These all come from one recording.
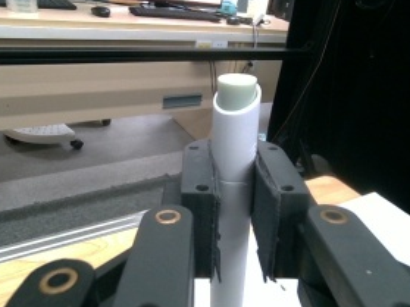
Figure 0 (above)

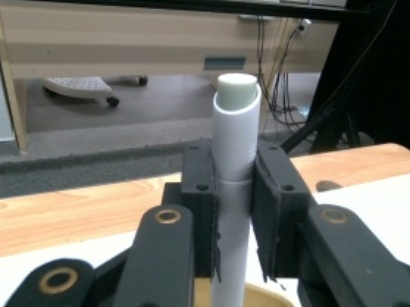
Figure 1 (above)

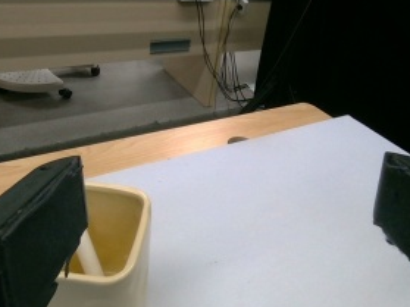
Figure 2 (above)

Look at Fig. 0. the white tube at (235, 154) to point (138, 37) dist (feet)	4.2
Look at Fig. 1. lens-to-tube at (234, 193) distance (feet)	0.3
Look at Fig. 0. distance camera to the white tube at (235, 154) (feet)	0.3
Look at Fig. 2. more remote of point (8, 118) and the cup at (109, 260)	point (8, 118)
